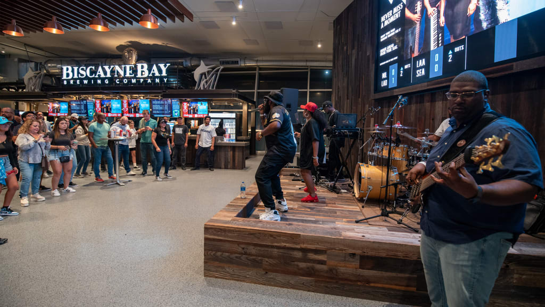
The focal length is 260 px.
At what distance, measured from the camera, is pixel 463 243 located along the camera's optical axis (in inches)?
45.9

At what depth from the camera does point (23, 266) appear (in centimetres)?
253

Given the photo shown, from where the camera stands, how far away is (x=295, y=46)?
419 inches

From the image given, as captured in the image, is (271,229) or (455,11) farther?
(455,11)

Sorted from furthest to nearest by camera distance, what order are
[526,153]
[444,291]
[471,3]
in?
[471,3], [444,291], [526,153]

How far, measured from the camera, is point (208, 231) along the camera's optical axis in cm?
239

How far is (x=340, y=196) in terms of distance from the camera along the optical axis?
443cm

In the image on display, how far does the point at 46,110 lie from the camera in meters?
12.9

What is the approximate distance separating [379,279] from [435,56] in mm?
3086

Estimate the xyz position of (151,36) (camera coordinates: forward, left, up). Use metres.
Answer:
(9.68, 4.50, 4.36)

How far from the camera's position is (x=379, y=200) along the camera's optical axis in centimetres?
409

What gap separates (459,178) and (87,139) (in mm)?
7812

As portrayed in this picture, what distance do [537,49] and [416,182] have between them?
2.18m

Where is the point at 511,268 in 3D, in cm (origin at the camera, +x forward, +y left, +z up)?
(189, -174, -84)

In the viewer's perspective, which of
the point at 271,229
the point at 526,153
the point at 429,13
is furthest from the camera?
the point at 429,13

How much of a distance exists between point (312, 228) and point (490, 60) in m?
2.69

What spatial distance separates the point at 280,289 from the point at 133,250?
5.71 feet

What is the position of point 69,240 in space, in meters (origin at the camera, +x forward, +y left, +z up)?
(3.12, 2.44, -1.05)

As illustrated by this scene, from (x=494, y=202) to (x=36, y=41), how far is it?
48.2 feet

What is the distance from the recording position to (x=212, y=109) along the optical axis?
12.0 metres

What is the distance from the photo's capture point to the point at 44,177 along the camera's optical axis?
6746 millimetres

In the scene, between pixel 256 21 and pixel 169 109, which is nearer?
pixel 256 21

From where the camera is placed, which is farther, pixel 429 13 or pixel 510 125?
pixel 429 13
